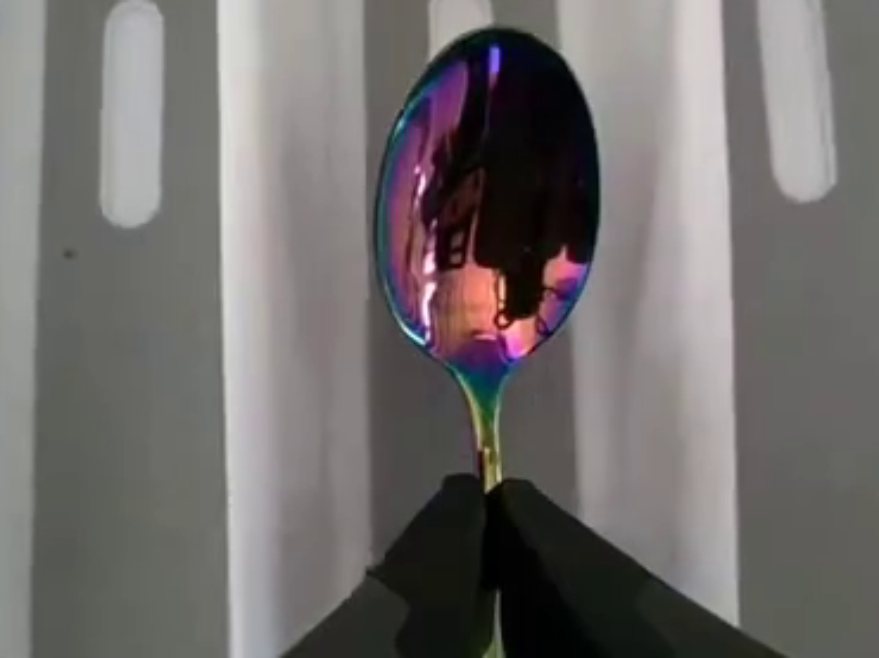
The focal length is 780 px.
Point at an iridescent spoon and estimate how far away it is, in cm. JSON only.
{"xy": [488, 167], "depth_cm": 10.5}
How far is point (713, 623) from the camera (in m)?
0.066
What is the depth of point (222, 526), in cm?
12.6
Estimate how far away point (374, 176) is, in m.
0.127
